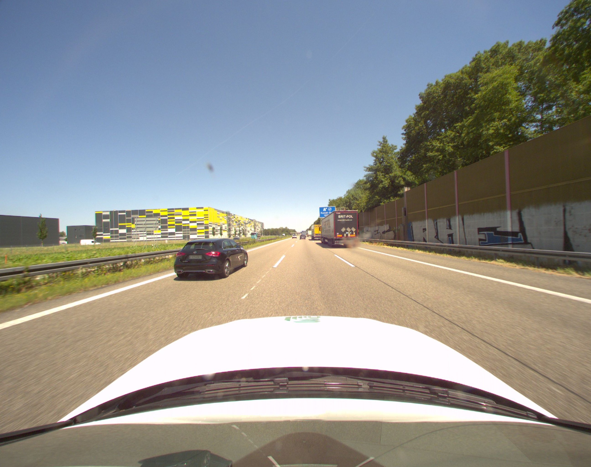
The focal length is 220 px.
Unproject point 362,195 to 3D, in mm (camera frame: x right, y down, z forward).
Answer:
(18420, -10638, 64979)

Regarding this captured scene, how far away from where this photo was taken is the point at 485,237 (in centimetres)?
1394

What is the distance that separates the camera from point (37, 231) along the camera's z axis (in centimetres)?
6725

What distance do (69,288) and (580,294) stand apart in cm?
1330

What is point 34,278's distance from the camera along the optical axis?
645 centimetres

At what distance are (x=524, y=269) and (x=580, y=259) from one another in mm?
1493

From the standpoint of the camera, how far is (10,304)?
4964 mm

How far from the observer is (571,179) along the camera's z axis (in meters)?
9.35

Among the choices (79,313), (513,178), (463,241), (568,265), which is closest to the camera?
(79,313)

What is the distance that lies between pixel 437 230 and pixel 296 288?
17.3m

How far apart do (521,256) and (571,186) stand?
12.7ft

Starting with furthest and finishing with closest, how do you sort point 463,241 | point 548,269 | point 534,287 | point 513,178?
point 463,241, point 513,178, point 548,269, point 534,287

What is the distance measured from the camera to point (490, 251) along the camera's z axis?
11.4m

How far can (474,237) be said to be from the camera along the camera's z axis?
584 inches

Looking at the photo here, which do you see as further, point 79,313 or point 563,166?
point 563,166

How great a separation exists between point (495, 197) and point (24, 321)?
19.3m

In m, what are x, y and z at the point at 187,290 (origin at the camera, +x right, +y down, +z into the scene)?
(-3.15, 1.62, 6.21)

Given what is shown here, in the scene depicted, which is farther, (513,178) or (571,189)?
(513,178)

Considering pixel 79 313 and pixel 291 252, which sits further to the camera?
pixel 291 252

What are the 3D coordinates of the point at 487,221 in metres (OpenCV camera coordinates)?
(11.65, -0.67, 13.70)

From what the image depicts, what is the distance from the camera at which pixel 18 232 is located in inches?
2462

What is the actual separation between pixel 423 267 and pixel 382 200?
30.0 meters

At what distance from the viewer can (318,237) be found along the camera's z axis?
53.6m
